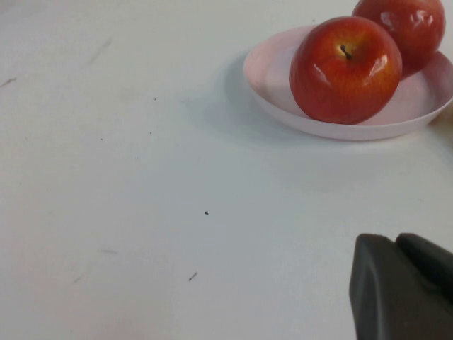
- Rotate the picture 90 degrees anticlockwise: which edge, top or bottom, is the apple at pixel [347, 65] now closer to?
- Top
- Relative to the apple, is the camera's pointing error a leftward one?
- Yes
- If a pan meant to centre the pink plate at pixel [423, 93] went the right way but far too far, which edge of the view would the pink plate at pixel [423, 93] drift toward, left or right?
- Left
